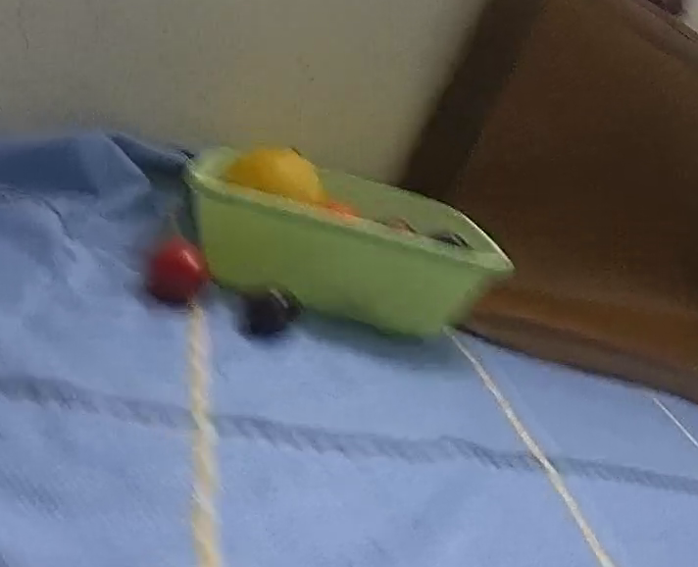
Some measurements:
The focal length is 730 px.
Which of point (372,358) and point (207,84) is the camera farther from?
point (207,84)

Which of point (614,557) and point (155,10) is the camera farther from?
point (155,10)

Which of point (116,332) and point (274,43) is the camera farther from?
point (274,43)

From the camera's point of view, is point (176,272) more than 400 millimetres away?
no

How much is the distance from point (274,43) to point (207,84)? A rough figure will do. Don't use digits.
fifty-three millimetres

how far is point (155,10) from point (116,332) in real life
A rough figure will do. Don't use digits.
two hundred fifty-eight millimetres

